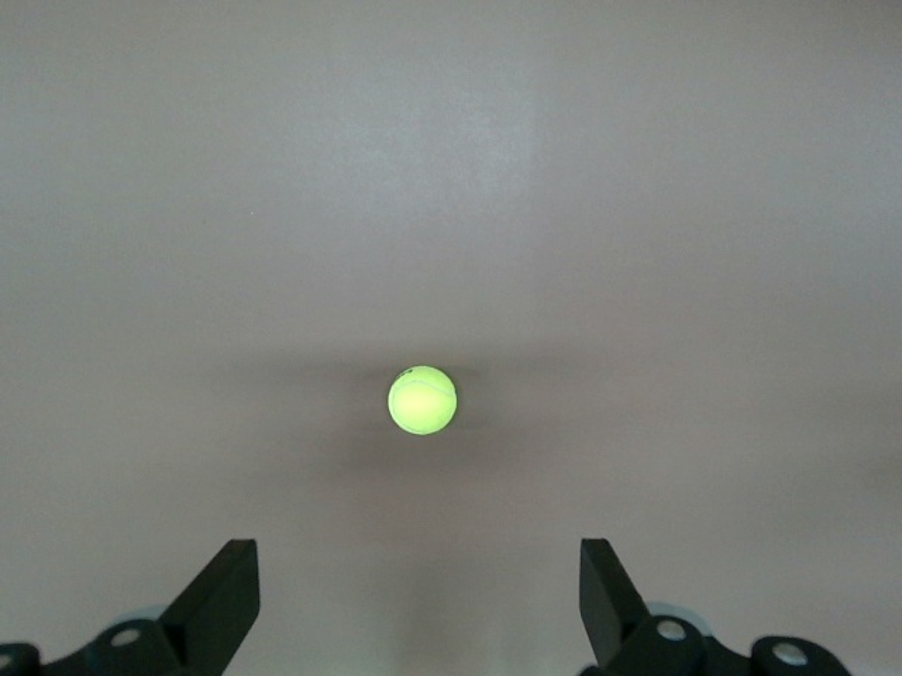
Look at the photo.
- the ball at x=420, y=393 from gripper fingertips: 342 millimeters
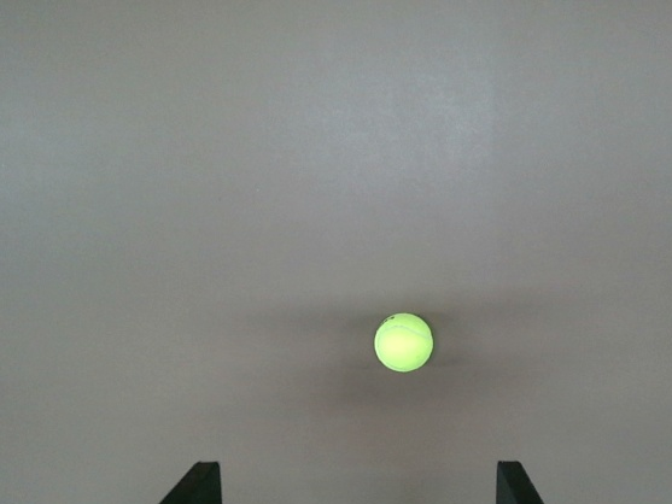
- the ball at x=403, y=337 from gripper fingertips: 340 millimeters
